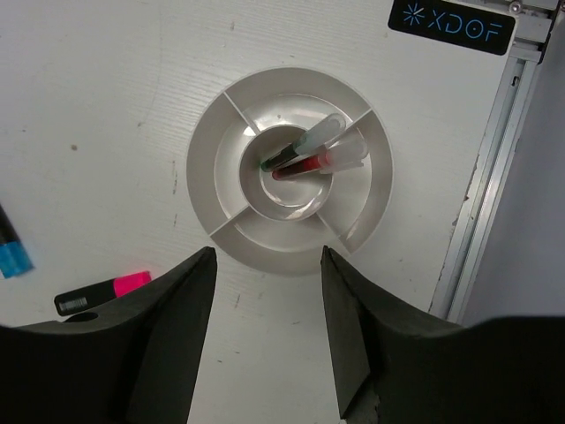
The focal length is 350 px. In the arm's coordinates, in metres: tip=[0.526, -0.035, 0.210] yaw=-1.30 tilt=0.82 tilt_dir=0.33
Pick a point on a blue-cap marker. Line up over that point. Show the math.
Blue-cap marker: at (14, 261)
Going straight down, the gripper lands at: (288, 221)
Gap right in the picture ≈ -0.284 m
Gap up in the picture ≈ -0.046 m
Picture right, in the arm's axes = (cos(yaw), sin(yaw)) = (cos(-1.30), sin(-1.30)) = (0.267, -0.964)
Picture up, in the arm's axes = (-sin(yaw), cos(yaw)) = (0.964, 0.267)
Move = gap right · picture right + gap up · picture up = -0.284 · (0.267, -0.964) + (-0.046) · (0.964, 0.267) = (-0.120, 0.261) m
Target = tip + move = (0.526, -0.035) + (-0.120, 0.261) = (0.406, 0.226) m
Length of the move = √((-0.120)² + 0.261²) = 0.287 m
Lined up before the move (within 0.02 m)? 0.287 ≥ 0.02, so no
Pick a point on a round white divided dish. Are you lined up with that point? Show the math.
Round white divided dish: at (271, 109)
Going straight down, the gripper lands at: (288, 221)
Gap right in the picture ≈ -0.016 m
Gap up in the picture ≈ 0.100 m
Picture right, in the arm's axes = (cos(yaw), sin(yaw)) = (cos(-1.30), sin(-1.30)) = (0.267, -0.964)
Picture up, in the arm's axes = (-sin(yaw), cos(yaw)) = (0.964, 0.267)
Move = gap right · picture right + gap up · picture up = -0.016 · (0.267, -0.964) + 0.100 · (0.964, 0.267) = (0.092, 0.042) m
Target = tip + move = (0.526, -0.035) + (0.092, 0.042) = (0.618, 0.007) m
Length of the move = √(0.092² + 0.042²) = 0.101 m
Lined up (within 0.02 m)? 0.101 ≥ 0.02, so no
